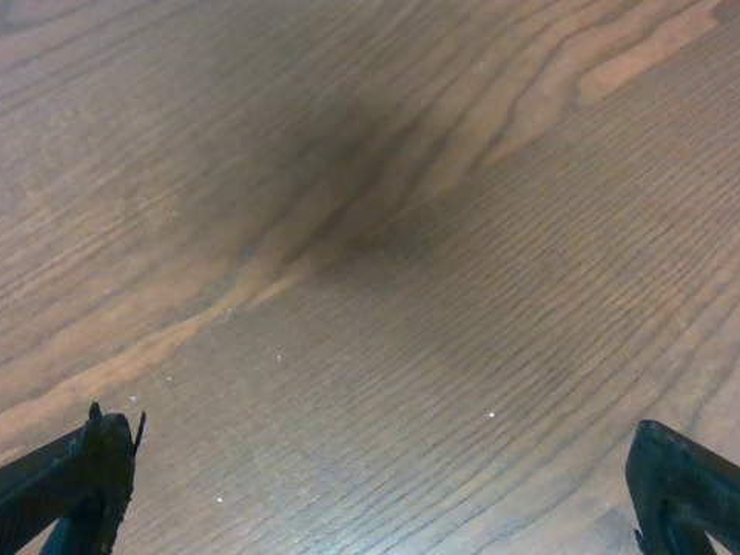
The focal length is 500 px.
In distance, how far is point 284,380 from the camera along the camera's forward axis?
0.867 feet

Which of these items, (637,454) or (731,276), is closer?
(637,454)

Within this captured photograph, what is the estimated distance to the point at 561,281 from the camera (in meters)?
0.265

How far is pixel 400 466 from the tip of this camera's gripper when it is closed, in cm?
16.8

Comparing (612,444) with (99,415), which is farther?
(99,415)

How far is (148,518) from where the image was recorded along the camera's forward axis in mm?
253

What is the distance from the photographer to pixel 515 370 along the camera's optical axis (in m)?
0.257

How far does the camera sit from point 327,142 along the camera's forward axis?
11.57 inches

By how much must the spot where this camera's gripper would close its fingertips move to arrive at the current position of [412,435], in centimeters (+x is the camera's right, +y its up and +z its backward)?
(2.0, -4.6, -15.9)

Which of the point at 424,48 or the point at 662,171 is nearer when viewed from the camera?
the point at 662,171

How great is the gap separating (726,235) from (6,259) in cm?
40.4

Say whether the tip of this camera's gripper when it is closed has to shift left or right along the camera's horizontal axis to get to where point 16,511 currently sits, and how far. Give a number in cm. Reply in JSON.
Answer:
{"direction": "left", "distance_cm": 4.8}

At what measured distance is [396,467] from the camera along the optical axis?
0.251 meters

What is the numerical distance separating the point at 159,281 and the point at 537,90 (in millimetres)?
244

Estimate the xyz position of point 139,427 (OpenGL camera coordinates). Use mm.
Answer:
(-121, -79, -264)

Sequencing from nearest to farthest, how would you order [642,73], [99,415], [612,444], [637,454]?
1. [637,454]
2. [612,444]
3. [99,415]
4. [642,73]

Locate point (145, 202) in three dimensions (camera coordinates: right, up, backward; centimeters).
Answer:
(-13.1, 4.4, -29.3)

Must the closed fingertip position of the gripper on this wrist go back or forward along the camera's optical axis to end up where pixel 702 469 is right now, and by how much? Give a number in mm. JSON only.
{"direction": "back", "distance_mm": 21}

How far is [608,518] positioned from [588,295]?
0.361ft

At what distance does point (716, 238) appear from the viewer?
264 millimetres

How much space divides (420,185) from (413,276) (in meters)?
0.053

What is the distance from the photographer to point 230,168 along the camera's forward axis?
29.4 centimetres

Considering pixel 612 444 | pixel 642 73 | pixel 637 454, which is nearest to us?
pixel 637 454

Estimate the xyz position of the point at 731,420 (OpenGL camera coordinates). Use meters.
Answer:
(0.181, -0.071, -0.244)

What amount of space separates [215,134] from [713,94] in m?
0.293

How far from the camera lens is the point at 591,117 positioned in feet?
0.937

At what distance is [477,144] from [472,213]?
0.140 ft
